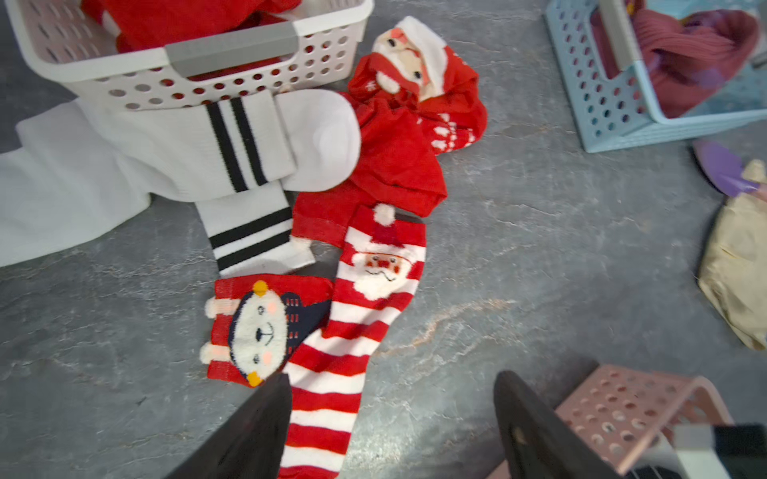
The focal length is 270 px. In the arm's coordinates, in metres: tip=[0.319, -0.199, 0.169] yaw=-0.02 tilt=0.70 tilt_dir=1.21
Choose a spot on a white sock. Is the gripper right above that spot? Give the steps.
White sock: at (249, 218)
Where the gripper would land: (343, 333)
Error right in the picture ≈ -0.081 m
Error up in the picture ≈ 0.089 m
Picture right, in the arm's axes = (cos(yaw), sin(yaw)) = (cos(-0.02), sin(-0.02)) = (1.000, -0.020)
Picture up, in the arm's axes = (-sin(yaw), cos(yaw)) = (0.020, 1.000)
Move = error right × picture right + error up × picture up = -0.081 × (1.000, -0.020) + 0.089 × (0.020, 1.000) = (-0.079, 0.091) m
New position = tip + move = (0.319, -0.199) + (-0.079, 0.091) = (0.240, -0.108) m
Distance to move = √((-0.079)² + 0.091²) = 0.121 m
Lined up (within 0.02 m)? 0.121 ≥ 0.02, so no
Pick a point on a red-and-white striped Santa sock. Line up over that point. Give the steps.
Red-and-white striped Santa sock: at (384, 248)
Where the gripper would land: (343, 333)
Error right in the picture ≈ 0.037 m
Error up in the picture ≈ 0.068 m
Picture right, in the arm's axes = (cos(yaw), sin(yaw)) = (cos(-0.02), sin(-0.02)) = (1.000, -0.020)
Picture up, in the arm's axes = (-sin(yaw), cos(yaw)) = (0.020, 1.000)
Move = error right × picture right + error up × picture up = 0.037 × (1.000, -0.020) + 0.068 × (0.020, 1.000) = (0.038, 0.067) m
New position = tip + move = (0.319, -0.199) + (0.038, 0.067) = (0.357, -0.132) m
Distance to move = √(0.038² + 0.067²) = 0.077 m
Lined up before moving (within 0.02 m)? 0.077 ≥ 0.02, so no
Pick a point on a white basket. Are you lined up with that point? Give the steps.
White basket: at (126, 82)
Where the gripper would land: (343, 333)
Error right in the picture ≈ -0.146 m
Error up in the picture ≈ 0.154 m
Picture right, in the arm's axes = (cos(yaw), sin(yaw)) = (cos(-0.02), sin(-0.02)) = (1.000, -0.020)
Picture up, in the arm's axes = (-sin(yaw), cos(yaw)) = (0.020, 1.000)
Move = error right × picture right + error up × picture up = -0.146 × (1.000, -0.020) + 0.154 × (0.020, 1.000) = (-0.143, 0.157) m
New position = tip + move = (0.319, -0.199) + (-0.143, 0.157) = (0.176, -0.042) m
Distance to move = √((-0.143)² + 0.157²) = 0.212 m
Lined up (within 0.02 m)? 0.212 ≥ 0.02, so no
